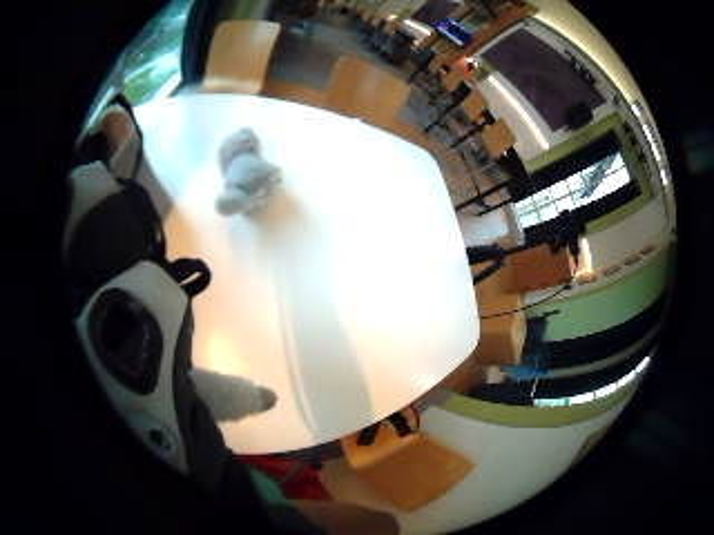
Operator: What's the length of the vector from pixel x=425, y=183 to pixel x=320, y=306? [m] Round it.
Robot: 0.46
Operator: What's the length of the vector from pixel x=500, y=308 to pixel x=322, y=170? [m] Round it.
Robot: 2.10
Operator: What's the length of the vector from pixel x=382, y=195 to pixel x=311, y=375? [m] Round it.
Robot: 0.39
Operator: What's the depth to pixel x=425, y=183? [m] Round it.
Robot: 0.48
Operator: How do pixel x=322, y=170 and pixel x=487, y=186 compare, which is closer to the camera?
Robot: pixel x=322, y=170
Operator: Let me know the depth of pixel x=382, y=195. [m] Round it.
Robot: 0.38
